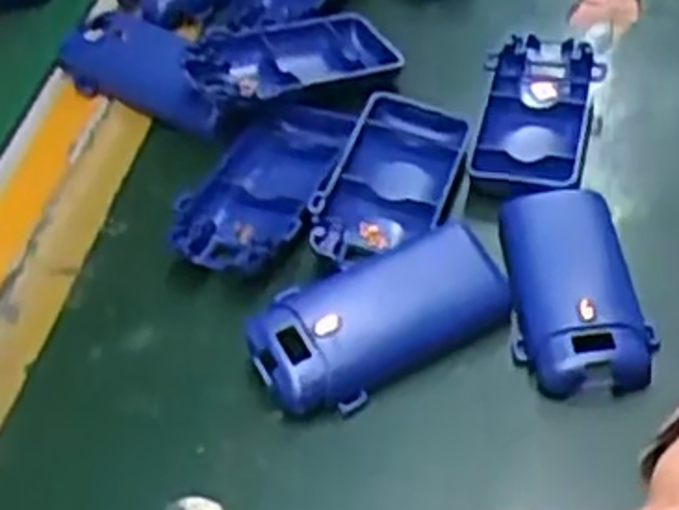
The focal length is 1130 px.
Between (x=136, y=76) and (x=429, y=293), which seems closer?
(x=429, y=293)

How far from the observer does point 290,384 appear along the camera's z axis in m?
0.39

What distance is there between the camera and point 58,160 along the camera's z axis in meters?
0.50

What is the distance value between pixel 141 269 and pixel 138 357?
0.05 meters

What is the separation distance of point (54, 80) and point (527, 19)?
22.8 centimetres

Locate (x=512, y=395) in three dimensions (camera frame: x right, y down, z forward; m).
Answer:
(0.062, 0.051, 0.399)

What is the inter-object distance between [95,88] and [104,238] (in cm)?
9.9

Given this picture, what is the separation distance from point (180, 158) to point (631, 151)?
196mm

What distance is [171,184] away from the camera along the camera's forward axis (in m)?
0.49

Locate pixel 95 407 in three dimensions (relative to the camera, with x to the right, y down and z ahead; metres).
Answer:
(-0.086, 0.054, 0.407)

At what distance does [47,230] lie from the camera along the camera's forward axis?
0.47 metres

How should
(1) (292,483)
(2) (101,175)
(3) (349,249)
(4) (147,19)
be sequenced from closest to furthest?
(1) (292,483) < (3) (349,249) < (2) (101,175) < (4) (147,19)

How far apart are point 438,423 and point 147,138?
0.674ft

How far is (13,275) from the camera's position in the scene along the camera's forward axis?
459mm

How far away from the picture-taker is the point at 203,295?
44.9 cm

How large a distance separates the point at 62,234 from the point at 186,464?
0.13 metres

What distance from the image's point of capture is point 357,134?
0.47m

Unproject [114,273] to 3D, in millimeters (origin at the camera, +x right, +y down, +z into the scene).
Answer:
(-88, 8, 453)

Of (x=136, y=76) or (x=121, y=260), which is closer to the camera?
(x=121, y=260)

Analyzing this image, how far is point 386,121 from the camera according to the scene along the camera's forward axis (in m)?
0.48

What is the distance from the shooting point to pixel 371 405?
39.7 centimetres

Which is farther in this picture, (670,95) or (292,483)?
(670,95)

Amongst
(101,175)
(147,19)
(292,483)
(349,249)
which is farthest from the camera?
(147,19)
